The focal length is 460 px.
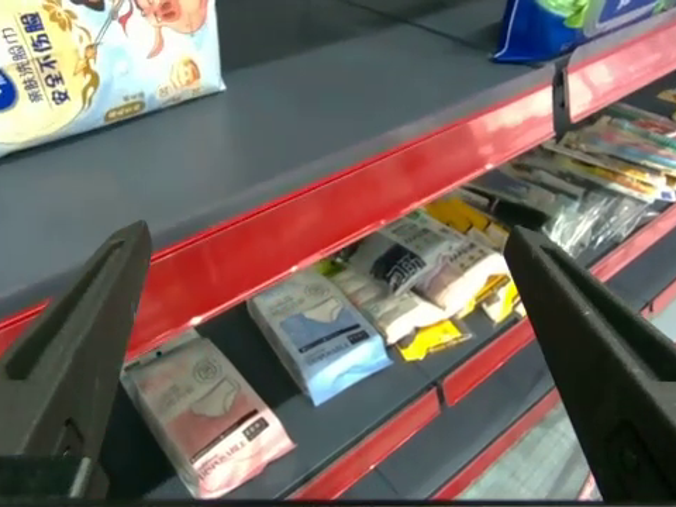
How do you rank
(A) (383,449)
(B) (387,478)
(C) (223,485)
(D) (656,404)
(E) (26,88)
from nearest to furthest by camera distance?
(D) (656,404)
(E) (26,88)
(C) (223,485)
(A) (383,449)
(B) (387,478)

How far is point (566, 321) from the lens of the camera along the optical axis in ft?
0.354

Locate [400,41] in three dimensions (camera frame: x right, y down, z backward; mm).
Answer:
(50, -171, -383)

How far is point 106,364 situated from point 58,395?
0.022 meters

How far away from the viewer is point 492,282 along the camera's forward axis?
0.687m

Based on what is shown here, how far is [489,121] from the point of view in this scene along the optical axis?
12.13 inches

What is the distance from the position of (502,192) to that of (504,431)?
488 millimetres

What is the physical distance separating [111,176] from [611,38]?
14.30 inches

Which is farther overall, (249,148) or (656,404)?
(249,148)

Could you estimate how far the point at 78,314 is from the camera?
92mm

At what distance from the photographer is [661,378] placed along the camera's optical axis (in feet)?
0.302

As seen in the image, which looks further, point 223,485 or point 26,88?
point 223,485

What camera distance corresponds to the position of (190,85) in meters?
0.284

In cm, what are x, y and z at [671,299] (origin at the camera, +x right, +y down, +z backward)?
(86.3, 12.0, -128.9)

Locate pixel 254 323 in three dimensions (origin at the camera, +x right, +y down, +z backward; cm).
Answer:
(-12.1, 10.1, -65.7)

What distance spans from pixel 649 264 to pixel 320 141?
1.315 m

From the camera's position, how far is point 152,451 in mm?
537

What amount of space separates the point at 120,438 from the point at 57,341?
549 mm

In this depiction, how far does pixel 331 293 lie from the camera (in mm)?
663

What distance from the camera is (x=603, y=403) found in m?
0.095

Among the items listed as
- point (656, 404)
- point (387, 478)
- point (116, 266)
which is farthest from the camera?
point (387, 478)

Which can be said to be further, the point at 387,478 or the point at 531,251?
the point at 387,478

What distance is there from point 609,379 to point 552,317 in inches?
0.90
